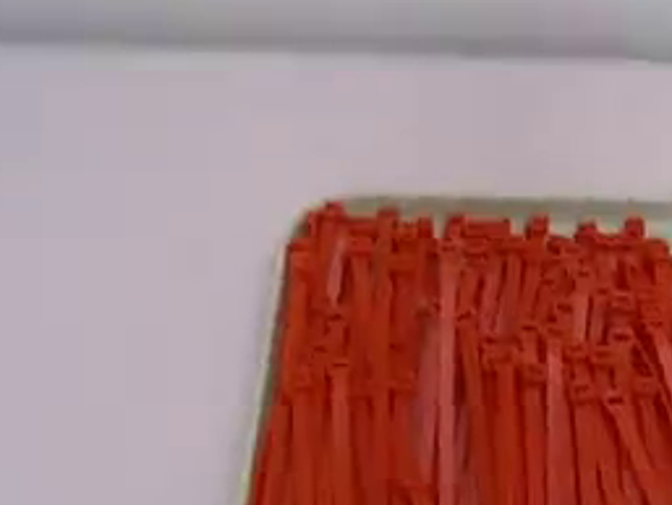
Operator: Can you tell if point (383, 317) is more than 200 millimeters away from the camera? Write 1 for yes and 0 for no.
Robot: 1
Operator: Tell me if point (205, 132) is nearer to the camera than 860 millimeters. Write 1 for yes and 0 for no.
Robot: 1
Operator: Estimate the camera's range to point (24, 231). [millimetres] Just the number.
Robot: 463
Operator: Find the distance between point (302, 87) and point (383, 317). [millimetres] Just the number.
Robot: 173
Operator: Estimate depth: point (302, 87). [millimetres] Just the number.
Robot: 530
Operator: Camera-to-point (226, 3) range? [millimetres] Just the number.
Robot: 568
Operator: How far away does point (16, 147) sit from the point where this was shot? [millimetres] Just the number.
Robot: 505
Operator: What is the Euclidean distance between point (226, 3) and point (160, 22)? [millimetres] Just the number.
Robot: 38
